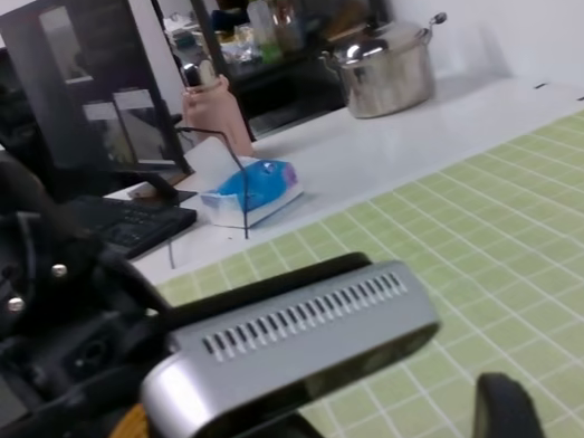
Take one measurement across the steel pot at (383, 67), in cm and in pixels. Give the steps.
Physical size ~ 18.9 cm
Opposite edges: (382, 26), (403, 109)
Size in the image = sqrt((403 - 382)**2 + (109 - 26)**2) = 86 px
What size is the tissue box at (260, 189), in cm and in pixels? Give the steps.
Physical size ~ 16.7 cm
Opposite edges: (209, 220), (294, 169)
Size in the image = sqrt((294 - 209)**2 + (220 - 169)**2) = 99 px
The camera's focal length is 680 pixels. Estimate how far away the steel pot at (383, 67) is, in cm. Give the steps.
Depth = focal length * physical size / size in the image = 680 * 18.9 / 86 = 149.4 cm
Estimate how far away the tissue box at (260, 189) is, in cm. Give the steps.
Depth = focal length * physical size / size in the image = 680 * 16.7 / 99 = 114.7 cm
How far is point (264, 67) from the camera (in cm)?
199.9
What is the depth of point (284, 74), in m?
2.00
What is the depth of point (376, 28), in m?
1.51
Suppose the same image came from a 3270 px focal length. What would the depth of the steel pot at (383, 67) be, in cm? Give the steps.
Depth = focal length * physical size / size in the image = 3270 * 18.9 / 86 = 718.6 cm
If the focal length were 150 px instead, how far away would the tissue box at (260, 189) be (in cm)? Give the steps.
Depth = focal length * physical size / size in the image = 150 * 16.7 / 99 = 25.3 cm
